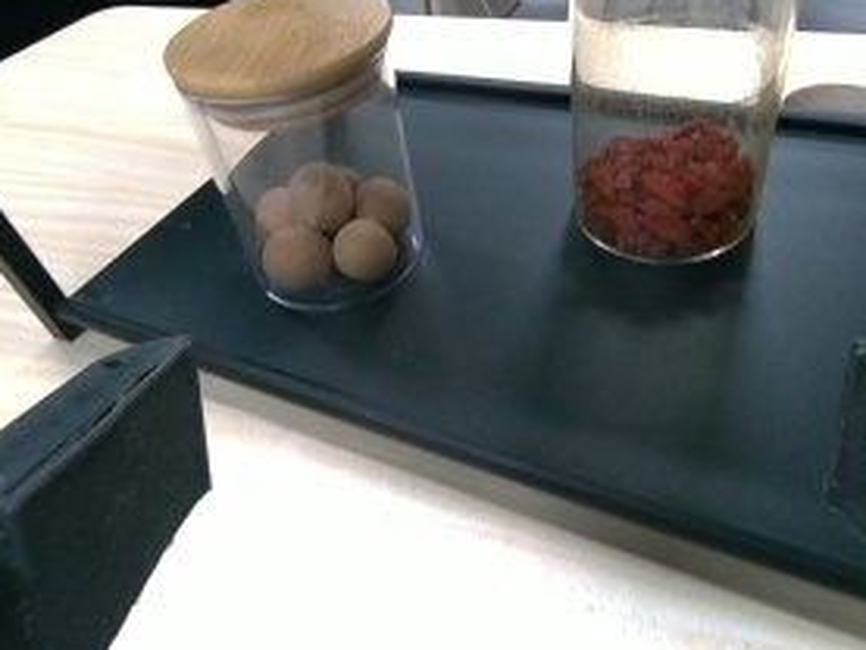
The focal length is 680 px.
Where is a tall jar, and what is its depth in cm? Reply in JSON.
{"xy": [679, 4], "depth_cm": 17.7}
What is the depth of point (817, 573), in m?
0.151
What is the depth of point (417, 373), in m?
0.214
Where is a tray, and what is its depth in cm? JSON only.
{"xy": [626, 382], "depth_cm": 20.1}
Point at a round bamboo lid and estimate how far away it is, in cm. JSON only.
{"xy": [289, 39], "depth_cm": 19.4}
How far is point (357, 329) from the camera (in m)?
0.232
